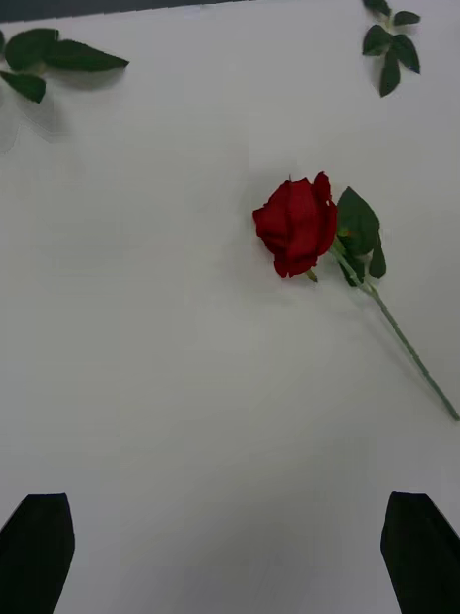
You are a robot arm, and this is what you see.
distance from camera to the point at [10, 63] ... 32 cm
nearer the camera, the point at [220, 186] or the point at [237, 586] ... The point at [237, 586]
depth reading for the point at [42, 130] ... 33 cm
the point at [191, 319] distance from lens ... 34 cm
camera-to-point at [364, 69] distance ... 49 cm
the point at [175, 269] range from camera ... 34 cm
distance from the point at [220, 186] to the point at [237, 586] ... 34 cm
